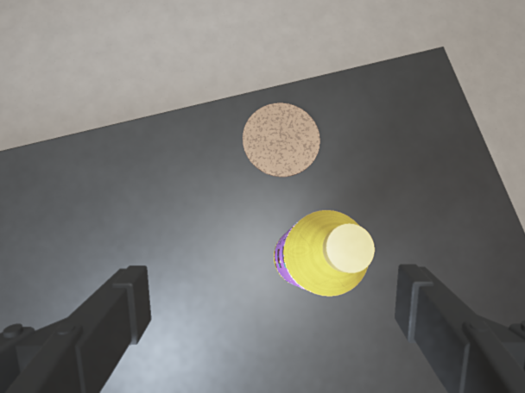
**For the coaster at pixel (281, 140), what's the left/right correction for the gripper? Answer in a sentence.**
Measured left/right from the fingertips, the coaster sits 1.0 cm right.

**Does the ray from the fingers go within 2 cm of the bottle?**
No

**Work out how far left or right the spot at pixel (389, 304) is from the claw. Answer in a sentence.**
The lateral offset of the spot at pixel (389, 304) from the gripper fingertips is 13.6 cm right.

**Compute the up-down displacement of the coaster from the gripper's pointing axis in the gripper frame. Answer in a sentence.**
For the arm to point straight at the coaster, its up/down shift in the gripper's own frame is 3.7 cm up.

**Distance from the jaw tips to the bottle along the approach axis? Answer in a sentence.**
The bottle lies ahead of the gripper tips, along the gripper axis, by 6.8 cm.

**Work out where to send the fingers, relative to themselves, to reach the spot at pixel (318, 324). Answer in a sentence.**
The fingertips will meet the spot at pixel (318, 324) after a gripper-frame move of 5.1 cm right, 16.5 cm down and 22.4 cm forward.

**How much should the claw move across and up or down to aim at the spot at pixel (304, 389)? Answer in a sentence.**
Depth aside, aligning with the spot at pixel (304, 389) needs a move of 3.4 cm right and 22.4 cm down.

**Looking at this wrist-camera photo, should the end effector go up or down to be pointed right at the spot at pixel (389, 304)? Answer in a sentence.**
To aim directly at the spot at pixel (389, 304), the end effector must shift, in its own camera frame, down.

